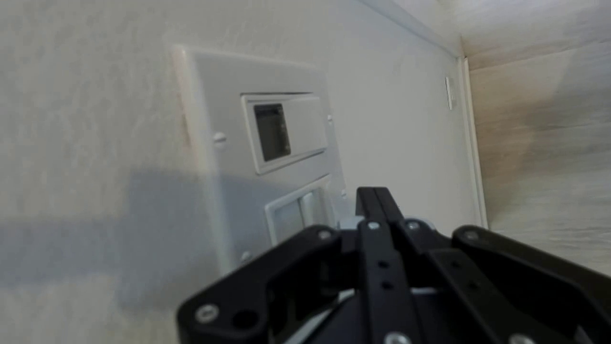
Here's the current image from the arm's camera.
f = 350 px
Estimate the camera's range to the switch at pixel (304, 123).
around 17.7 cm
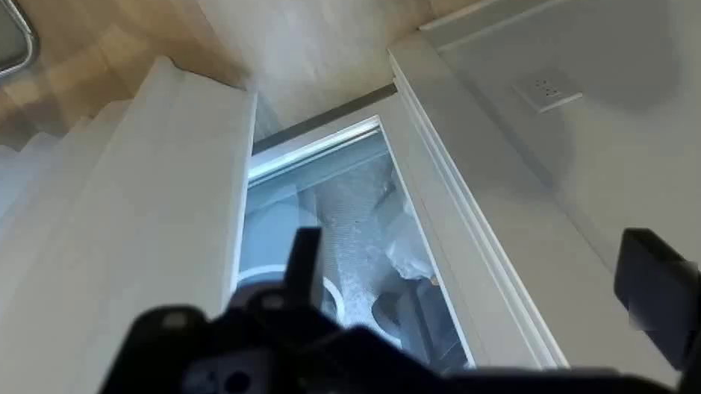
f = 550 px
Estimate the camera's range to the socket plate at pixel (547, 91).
around 84.2 cm
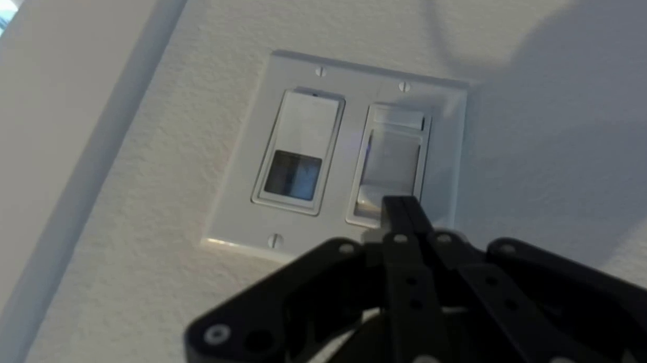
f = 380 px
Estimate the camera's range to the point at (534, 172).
around 19.6 cm
